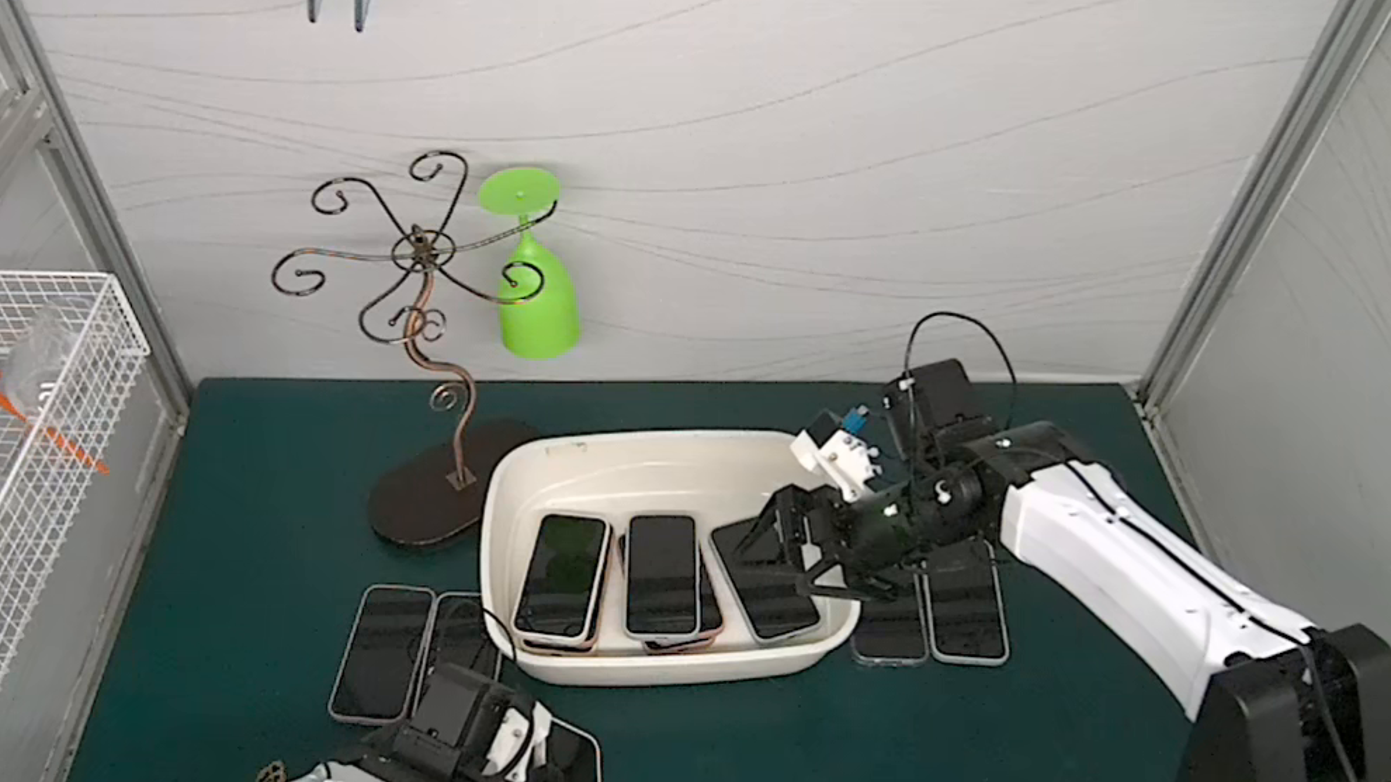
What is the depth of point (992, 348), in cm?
73.8
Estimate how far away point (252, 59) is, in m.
0.948
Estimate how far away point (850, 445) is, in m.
0.838
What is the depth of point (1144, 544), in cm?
58.0
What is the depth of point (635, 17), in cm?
92.3
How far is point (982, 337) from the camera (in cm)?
73.7
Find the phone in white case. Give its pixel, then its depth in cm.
(877, 638), 101.2 cm
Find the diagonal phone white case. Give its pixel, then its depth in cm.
(965, 624), 100.8 cm
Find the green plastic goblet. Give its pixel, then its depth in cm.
(540, 309), 101.7 cm
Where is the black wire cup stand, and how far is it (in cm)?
(432, 247), 91.7 cm
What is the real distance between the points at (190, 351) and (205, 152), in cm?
28.7
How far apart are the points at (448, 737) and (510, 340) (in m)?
0.446
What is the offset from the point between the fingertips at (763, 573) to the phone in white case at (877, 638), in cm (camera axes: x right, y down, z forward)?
13.0, 7.5, 14.0
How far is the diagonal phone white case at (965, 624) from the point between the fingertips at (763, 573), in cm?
26.2
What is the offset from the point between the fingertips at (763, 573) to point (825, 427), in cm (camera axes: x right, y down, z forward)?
4.7, -12.2, -2.7
